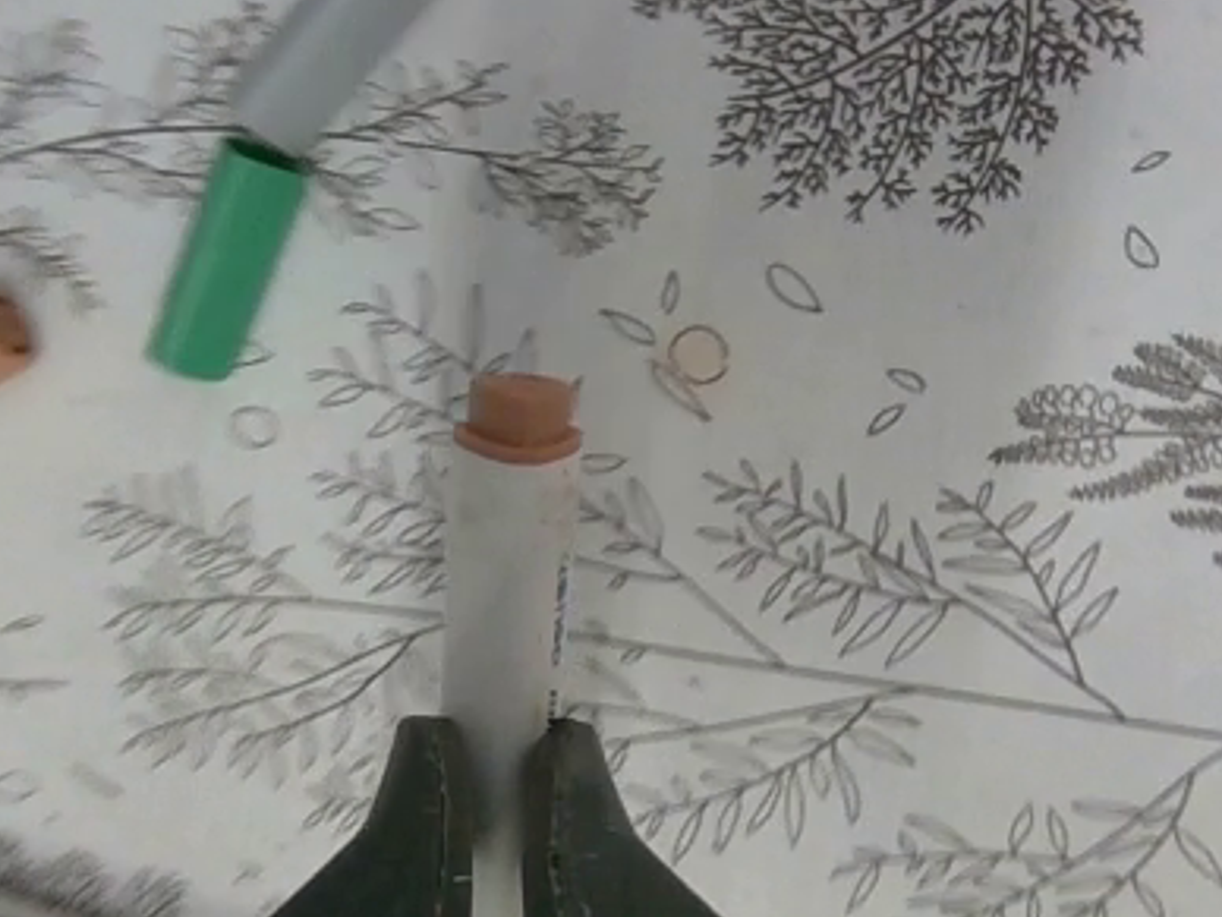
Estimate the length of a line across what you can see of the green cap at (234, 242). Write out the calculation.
Actual span ≈ 3.2 cm
Endpoints: (186, 377), (268, 149)
Span in pixels = sqrt((268 - 186)^2 + (377 - 149)^2) = 242 px
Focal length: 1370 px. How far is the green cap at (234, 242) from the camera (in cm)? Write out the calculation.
Distance from the camera = focal length * actual span / span in pixels = 1370 * 3.2 / 242 = 18.1 cm
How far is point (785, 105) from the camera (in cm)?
16.3
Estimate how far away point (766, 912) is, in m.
0.191
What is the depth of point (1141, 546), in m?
0.167
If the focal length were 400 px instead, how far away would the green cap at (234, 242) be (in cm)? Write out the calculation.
Distance from the camera = focal length * actual span / span in pixels = 400 * 3.2 / 242 = 5.3 cm
